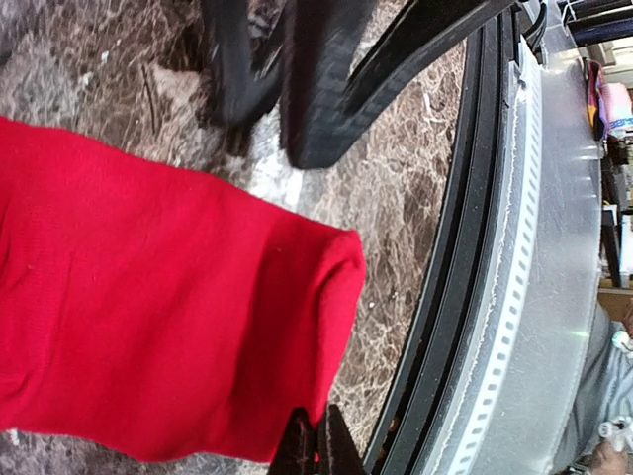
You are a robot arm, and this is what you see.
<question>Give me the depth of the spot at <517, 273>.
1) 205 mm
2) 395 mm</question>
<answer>1</answer>
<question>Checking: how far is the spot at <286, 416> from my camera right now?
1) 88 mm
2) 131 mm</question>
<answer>1</answer>
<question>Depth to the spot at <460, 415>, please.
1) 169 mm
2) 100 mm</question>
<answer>1</answer>
